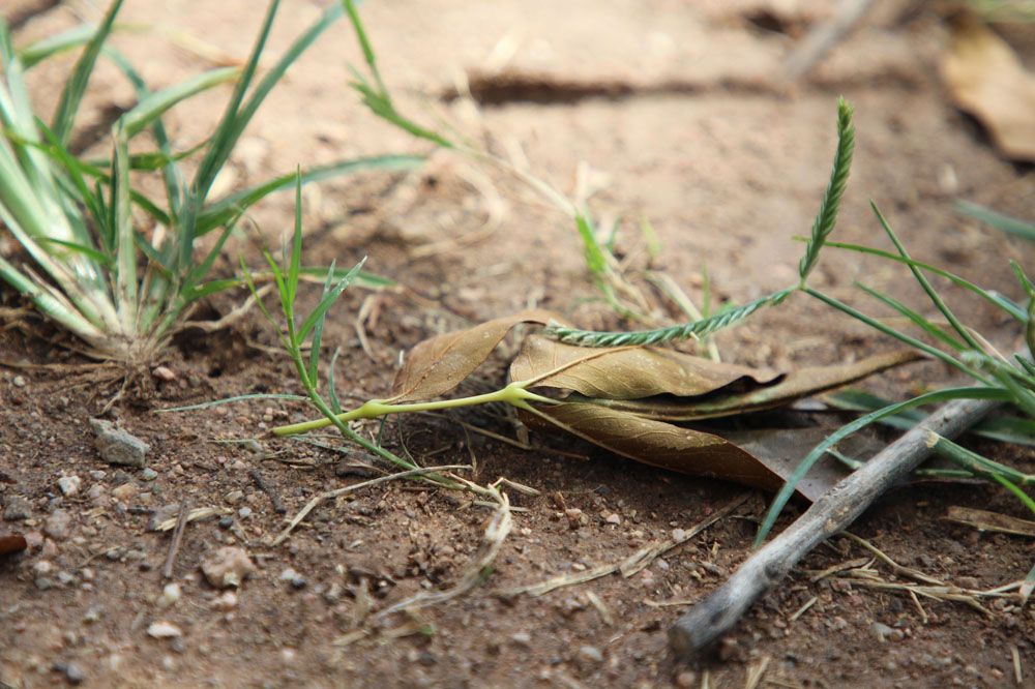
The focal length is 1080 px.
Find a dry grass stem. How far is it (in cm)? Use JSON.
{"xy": [630, 561], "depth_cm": 24.5}
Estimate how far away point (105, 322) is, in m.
0.280
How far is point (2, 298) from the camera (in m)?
0.289
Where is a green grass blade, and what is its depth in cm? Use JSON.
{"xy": [854, 428], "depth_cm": 24.6}
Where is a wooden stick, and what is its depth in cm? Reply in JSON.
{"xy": [818, 527], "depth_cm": 24.3}
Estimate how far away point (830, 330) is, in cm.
34.3
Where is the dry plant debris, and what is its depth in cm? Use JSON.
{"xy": [626, 397], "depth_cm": 26.5}
